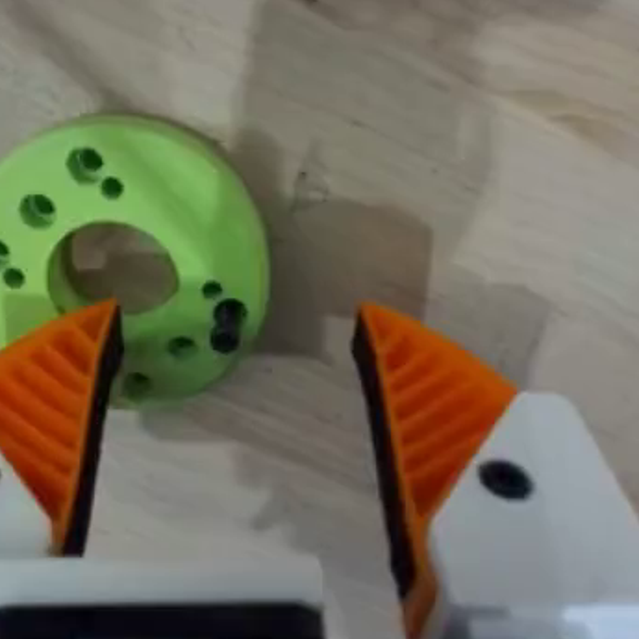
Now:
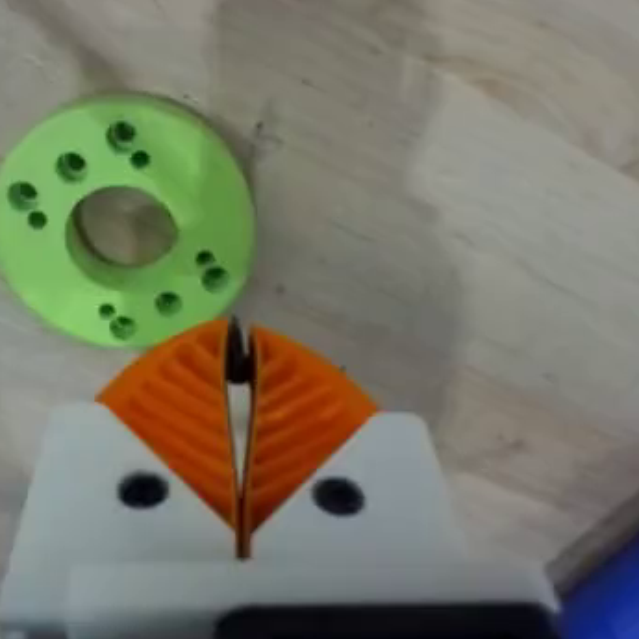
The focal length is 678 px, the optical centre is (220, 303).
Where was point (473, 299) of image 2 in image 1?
[558, 373]
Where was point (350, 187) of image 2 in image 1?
[410, 244]
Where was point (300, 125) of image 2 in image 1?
[350, 172]
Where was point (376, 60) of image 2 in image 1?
[440, 96]
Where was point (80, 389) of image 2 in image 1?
hidden
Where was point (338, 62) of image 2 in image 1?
[394, 99]
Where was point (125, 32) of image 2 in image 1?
[146, 70]
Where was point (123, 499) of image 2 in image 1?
on the gripper
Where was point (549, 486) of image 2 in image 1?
out of view
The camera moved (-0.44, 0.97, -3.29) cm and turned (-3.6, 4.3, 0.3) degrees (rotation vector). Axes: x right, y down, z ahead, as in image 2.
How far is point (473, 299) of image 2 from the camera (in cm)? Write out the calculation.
Same point in image 1: (558, 373)
Lens distortion: small
With the camera's turn undone = (558, 373) rotated by (3.6, -4.3, -0.3) degrees = (496, 327)
Disparity in y = 327 - 299 = 28 px
Pixels from centre = 327 - 303 = 24 px
Depth = (focal length · move down - pixels from centre · move ahead) / disparity = (678 · 0.97 - 24 · (-3.29)) / 28 = (657.66 - (-78.96)) / 28 = 736.62 / 28 = 26.3 cm
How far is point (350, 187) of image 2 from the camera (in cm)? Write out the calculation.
Same point in image 1: (410, 244)
Lens distortion: small
With the camera's turn undone = (410, 244) rotated by (3.6, -4.3, -0.3) degrees = (357, 201)
Disparity in y = 201 - 187 = 14 px
Pixels from centre = 201 - 303 = -102 px
Depth = (focal length · move down - pixels from centre · move ahead) / disparity = (678 · 0.97 - (-102) · (-3.29)) / 14 = (657.66 - 335.58) / 14 = 322.08 / 14 = 23.0 cm
